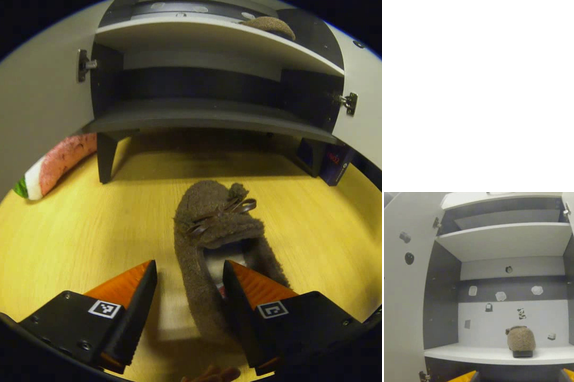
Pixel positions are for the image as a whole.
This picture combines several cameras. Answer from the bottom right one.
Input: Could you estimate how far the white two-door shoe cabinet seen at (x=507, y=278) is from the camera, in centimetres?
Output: The z-distance from the camera to the white two-door shoe cabinet seen at (x=507, y=278) is 69.9cm.
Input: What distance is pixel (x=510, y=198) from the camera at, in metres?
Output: Relative to the camera, pixel (x=510, y=198) sits at a depth of 0.508m.
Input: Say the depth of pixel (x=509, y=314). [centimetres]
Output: The depth of pixel (x=509, y=314) is 65.3cm.
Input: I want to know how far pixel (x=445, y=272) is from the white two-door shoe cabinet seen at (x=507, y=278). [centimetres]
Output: Pixel (x=445, y=272) and the white two-door shoe cabinet seen at (x=507, y=278) sit about 27.9cm from each other.
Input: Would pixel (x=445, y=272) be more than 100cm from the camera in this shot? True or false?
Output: False
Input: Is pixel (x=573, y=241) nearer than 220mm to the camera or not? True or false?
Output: False
